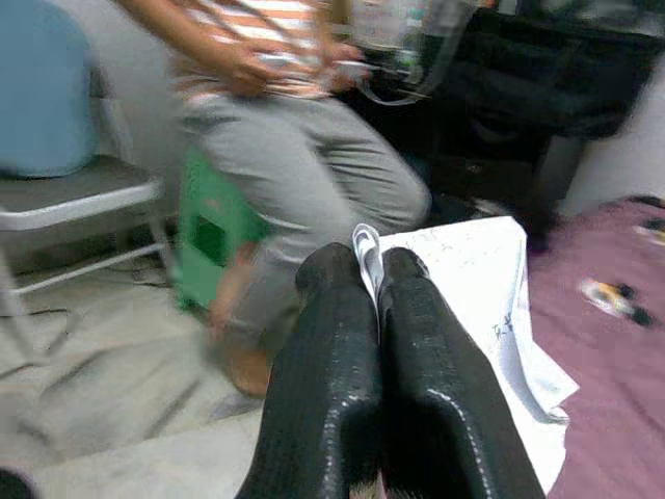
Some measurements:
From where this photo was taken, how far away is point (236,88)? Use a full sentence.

As far as I can tell, point (236,88) is 805 mm from the camera.

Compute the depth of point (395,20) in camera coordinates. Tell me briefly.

Point (395,20) appears at a camera distance of 1261 mm.

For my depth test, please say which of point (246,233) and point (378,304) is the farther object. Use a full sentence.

Looking at point (246,233) and point (378,304), the one further back is point (246,233).

